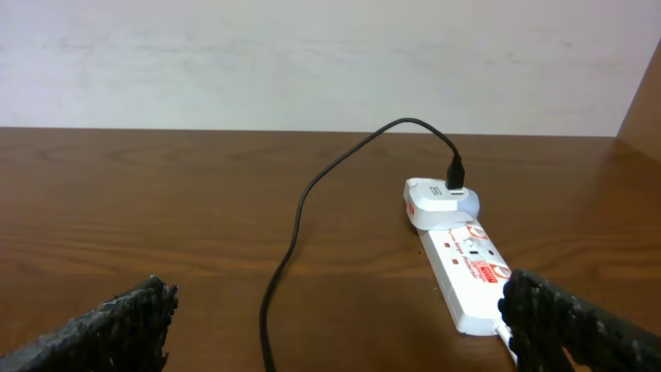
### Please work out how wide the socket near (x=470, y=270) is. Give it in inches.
Approx. 2.6 in.

